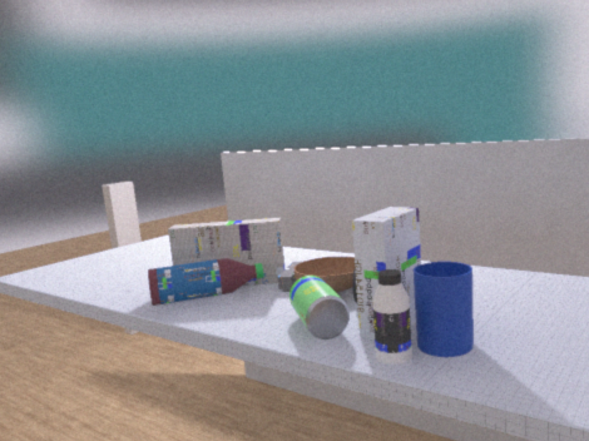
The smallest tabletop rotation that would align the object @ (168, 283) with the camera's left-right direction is 14 degrees.
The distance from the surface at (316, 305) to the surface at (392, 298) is 13.4 centimeters.
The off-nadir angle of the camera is 80 degrees.
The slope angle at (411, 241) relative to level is 90 degrees.
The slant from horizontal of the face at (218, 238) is 90 degrees.
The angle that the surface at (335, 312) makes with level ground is 90 degrees.
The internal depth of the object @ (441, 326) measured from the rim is 10.4 centimeters.
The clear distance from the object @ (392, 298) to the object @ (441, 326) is 1.4 centimeters.
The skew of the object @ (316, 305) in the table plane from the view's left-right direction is 78 degrees.
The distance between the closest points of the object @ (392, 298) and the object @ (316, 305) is 7.0 centimeters.
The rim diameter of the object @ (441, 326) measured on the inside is 7.3 centimeters.
